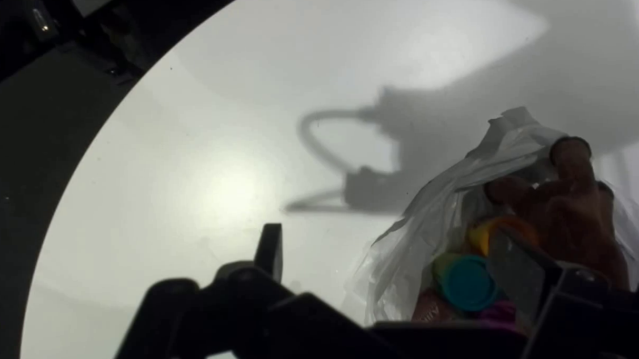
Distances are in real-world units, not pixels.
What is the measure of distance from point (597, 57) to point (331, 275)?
35.2 centimetres

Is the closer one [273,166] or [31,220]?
[273,166]

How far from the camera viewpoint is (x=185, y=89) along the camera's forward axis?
39.5cm

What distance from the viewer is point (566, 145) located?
13.42 inches

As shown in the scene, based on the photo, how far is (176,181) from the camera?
1.316 ft

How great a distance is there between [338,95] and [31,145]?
3.541 ft

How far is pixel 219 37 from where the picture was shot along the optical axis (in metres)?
0.393

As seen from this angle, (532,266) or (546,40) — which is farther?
(546,40)

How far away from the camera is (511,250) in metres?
0.142

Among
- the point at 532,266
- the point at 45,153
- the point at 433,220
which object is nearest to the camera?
the point at 532,266

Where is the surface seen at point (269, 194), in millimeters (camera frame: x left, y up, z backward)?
(52, -16, -404)

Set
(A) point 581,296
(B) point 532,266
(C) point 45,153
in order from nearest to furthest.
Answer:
(A) point 581,296, (B) point 532,266, (C) point 45,153

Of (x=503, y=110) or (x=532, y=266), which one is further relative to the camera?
(x=503, y=110)

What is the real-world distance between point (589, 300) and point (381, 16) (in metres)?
0.355

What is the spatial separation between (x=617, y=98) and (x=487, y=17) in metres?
0.158

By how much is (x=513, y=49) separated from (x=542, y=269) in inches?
13.40

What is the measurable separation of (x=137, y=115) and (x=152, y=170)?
0.191 ft

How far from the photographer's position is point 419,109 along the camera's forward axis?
0.401 m

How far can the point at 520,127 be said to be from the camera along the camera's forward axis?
1.297 ft

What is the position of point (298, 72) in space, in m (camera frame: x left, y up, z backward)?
(0.022, 0.110, -0.396)

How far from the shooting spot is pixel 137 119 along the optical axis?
0.396m

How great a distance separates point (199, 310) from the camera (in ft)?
0.343

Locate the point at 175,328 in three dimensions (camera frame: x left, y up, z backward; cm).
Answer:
(3.4, -3.5, -9.0)
